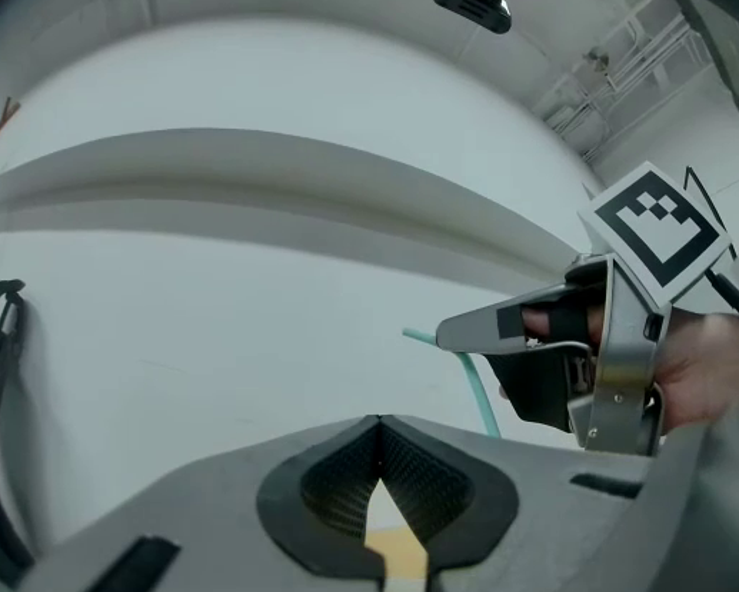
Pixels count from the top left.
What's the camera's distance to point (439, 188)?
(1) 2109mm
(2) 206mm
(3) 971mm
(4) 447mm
4
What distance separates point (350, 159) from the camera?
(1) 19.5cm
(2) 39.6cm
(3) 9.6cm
2
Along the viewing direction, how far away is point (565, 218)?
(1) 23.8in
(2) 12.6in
1
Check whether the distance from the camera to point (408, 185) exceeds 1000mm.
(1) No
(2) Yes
1
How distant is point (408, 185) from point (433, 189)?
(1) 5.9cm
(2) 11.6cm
1
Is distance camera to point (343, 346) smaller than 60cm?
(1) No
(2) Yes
2
